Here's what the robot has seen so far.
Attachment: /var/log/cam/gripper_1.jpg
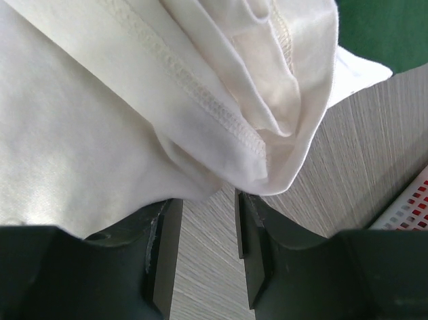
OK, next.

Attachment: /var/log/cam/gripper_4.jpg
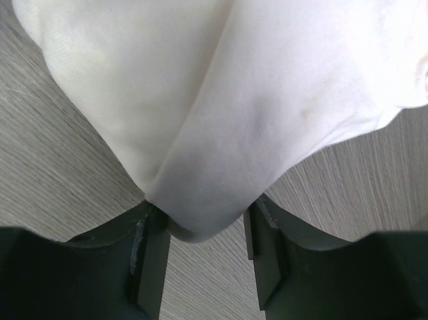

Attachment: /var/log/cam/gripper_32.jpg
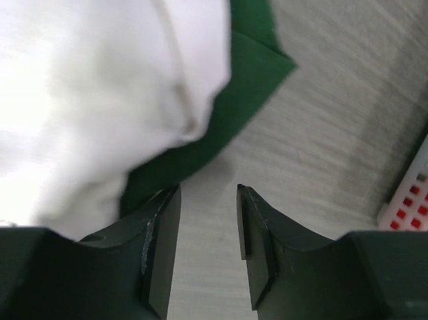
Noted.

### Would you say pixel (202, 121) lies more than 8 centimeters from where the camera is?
Yes

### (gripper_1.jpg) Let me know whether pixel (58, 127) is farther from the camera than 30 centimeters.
No

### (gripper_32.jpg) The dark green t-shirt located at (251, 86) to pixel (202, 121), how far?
3.3 centimeters

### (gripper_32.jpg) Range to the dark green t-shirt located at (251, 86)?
14.4 centimeters

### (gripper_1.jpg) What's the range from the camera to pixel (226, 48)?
10.4 centimeters

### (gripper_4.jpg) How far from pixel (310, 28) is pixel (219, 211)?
8.4 centimeters

